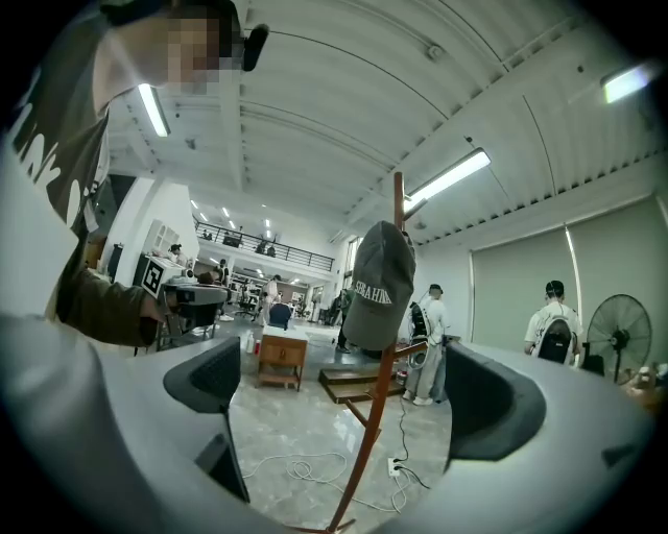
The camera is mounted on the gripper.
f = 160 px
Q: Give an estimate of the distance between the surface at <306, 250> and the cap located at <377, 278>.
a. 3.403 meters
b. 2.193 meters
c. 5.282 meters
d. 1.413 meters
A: c. 5.282 meters
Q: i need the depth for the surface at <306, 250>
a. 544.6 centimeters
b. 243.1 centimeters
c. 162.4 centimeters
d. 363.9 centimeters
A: a. 544.6 centimeters
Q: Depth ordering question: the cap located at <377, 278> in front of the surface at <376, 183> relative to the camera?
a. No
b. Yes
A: b. Yes
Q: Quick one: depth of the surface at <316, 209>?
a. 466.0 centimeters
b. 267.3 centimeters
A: b. 267.3 centimeters
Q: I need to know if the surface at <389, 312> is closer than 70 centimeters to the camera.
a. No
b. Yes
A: b. Yes
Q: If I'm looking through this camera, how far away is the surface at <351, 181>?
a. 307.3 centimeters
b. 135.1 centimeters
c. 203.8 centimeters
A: c. 203.8 centimeters
